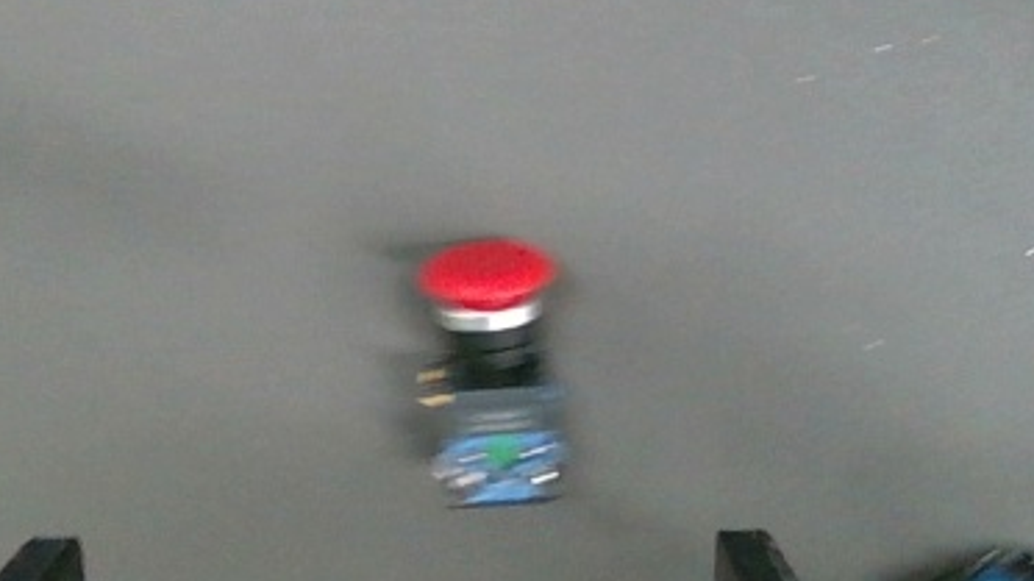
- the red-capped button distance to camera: 32.7 centimeters
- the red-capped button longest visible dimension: 4.2 centimeters
